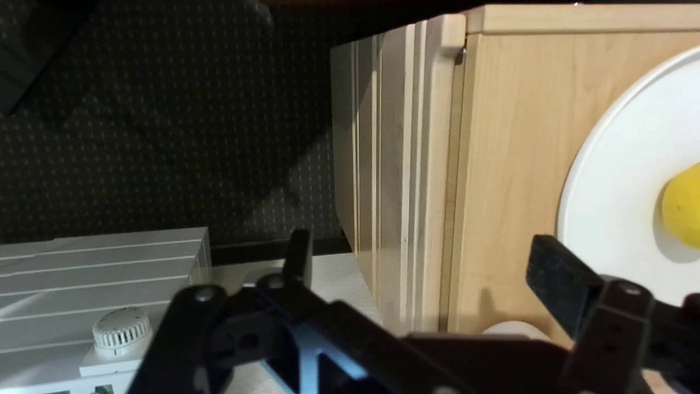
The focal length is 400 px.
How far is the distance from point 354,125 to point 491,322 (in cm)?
43.2

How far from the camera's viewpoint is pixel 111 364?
476mm

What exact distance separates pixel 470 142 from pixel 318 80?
2.484 ft

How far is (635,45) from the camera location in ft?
1.046

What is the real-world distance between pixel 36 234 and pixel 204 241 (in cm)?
48.8

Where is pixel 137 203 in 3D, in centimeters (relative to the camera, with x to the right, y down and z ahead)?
(-54.8, 1.1, 103.5)

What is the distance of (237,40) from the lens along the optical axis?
95.3 centimetres

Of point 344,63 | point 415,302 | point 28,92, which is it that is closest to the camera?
point 415,302

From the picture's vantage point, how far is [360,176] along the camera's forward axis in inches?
27.41

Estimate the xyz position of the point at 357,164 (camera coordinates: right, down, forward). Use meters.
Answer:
(0.013, -0.061, 0.713)

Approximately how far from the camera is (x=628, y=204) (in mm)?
359

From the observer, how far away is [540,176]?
34.1cm

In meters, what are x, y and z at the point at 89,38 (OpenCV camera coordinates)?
(-0.583, -0.361, 0.899)

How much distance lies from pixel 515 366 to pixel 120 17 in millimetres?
1073

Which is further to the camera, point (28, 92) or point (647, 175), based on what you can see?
point (28, 92)

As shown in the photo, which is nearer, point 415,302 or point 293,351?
point 293,351

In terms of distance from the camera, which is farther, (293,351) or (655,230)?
(655,230)

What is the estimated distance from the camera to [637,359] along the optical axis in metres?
0.082

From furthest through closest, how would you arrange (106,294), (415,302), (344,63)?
(344,63)
(106,294)
(415,302)

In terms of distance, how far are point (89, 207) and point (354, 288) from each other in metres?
0.699

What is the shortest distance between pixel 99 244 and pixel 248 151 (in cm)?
39.6

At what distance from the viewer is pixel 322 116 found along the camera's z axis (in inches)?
41.17

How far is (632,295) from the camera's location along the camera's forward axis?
0.113m
